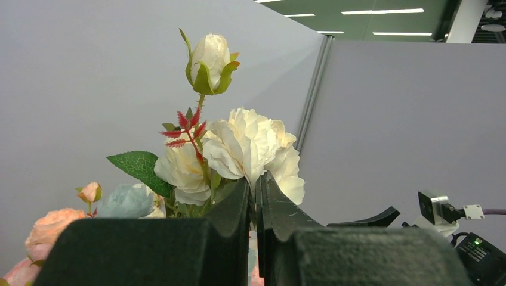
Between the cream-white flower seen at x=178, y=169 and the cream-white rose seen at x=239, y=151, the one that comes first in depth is the cream-white rose.
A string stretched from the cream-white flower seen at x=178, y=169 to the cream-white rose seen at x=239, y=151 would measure 46 mm.
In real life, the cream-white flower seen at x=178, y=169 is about 39 mm long.
